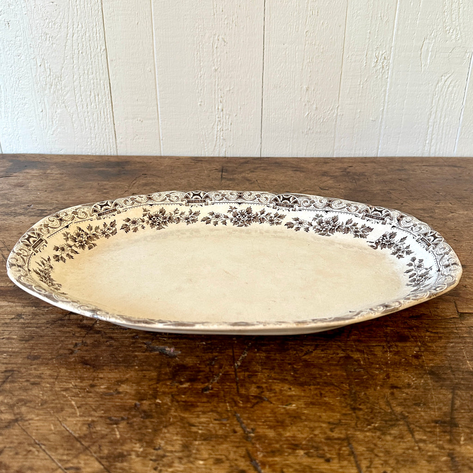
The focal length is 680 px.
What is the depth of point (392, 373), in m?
0.48
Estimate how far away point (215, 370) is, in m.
0.48
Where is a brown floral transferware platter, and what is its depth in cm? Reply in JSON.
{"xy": [232, 263], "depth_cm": 60.7}
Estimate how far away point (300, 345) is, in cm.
50.7
